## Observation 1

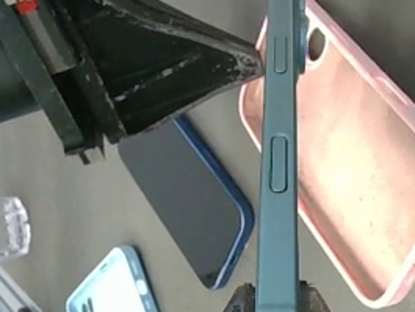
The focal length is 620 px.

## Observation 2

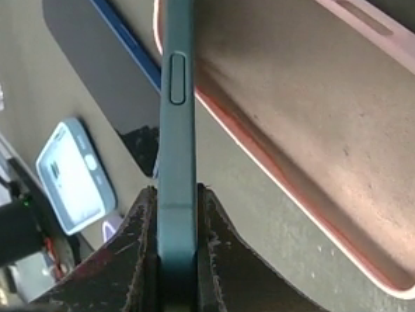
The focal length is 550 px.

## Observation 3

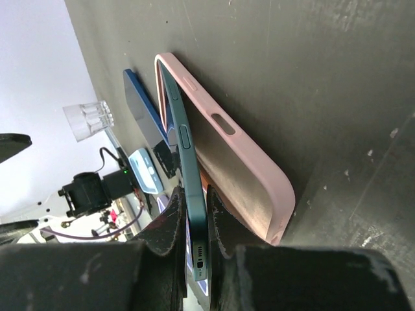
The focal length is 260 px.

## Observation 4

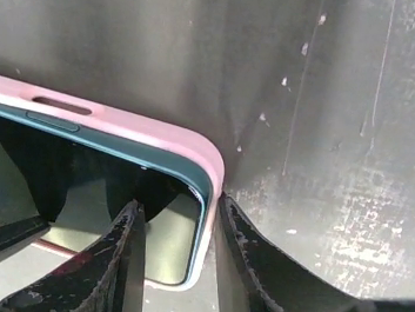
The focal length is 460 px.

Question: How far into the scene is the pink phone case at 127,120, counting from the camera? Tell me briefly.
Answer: Approximately 13.8 cm.

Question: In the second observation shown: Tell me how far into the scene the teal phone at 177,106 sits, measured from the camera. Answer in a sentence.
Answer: I'd say 12.2 cm.

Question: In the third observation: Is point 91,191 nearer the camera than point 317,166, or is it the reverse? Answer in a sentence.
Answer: Point 317,166 is in front.

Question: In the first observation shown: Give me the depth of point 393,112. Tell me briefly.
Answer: Depth: 25.3 cm.

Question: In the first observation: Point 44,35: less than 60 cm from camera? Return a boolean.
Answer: True

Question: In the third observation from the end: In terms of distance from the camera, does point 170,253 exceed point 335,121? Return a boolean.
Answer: False

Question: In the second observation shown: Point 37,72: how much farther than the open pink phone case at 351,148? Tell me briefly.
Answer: About 28.2 cm further away.

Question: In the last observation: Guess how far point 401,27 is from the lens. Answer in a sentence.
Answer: The camera is 10.5 cm from point 401,27.

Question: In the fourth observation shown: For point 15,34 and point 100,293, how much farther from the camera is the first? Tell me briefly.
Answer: About 5.9 cm further away.

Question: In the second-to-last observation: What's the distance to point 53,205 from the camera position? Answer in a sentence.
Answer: That's 50.3 cm.

